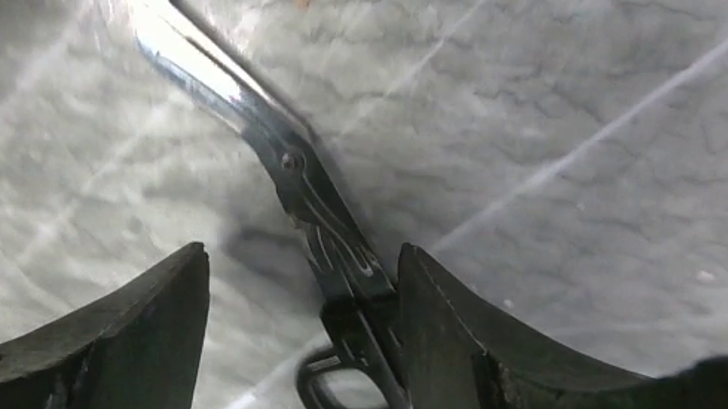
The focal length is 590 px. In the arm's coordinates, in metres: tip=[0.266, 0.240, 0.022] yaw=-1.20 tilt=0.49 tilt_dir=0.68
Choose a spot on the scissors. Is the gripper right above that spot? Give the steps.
Scissors: pixel (360, 313)
Where the gripper would land: (307, 245)
Error right in the picture ≈ 0.015 m
Error up in the picture ≈ -0.020 m
Picture right, in the arm's axes = (cos(yaw), sin(yaw)) = (cos(-1.20), sin(-1.20)) = (0.362, -0.932)
Picture up, in the arm's axes = (-sin(yaw), cos(yaw)) = (0.932, 0.362)
Move = error right × picture right + error up × picture up = 0.015 × (0.362, -0.932) + (-0.020) × (0.932, 0.362) = (-0.013, -0.021) m
Goal = tip + move = (0.266, 0.240) + (-0.013, -0.021) = (0.253, 0.219) m
Distance to move = √((-0.013)² + (-0.021)²) = 0.025 m
Lined up (within 0.02 m)? 0.025 ≥ 0.02, so no
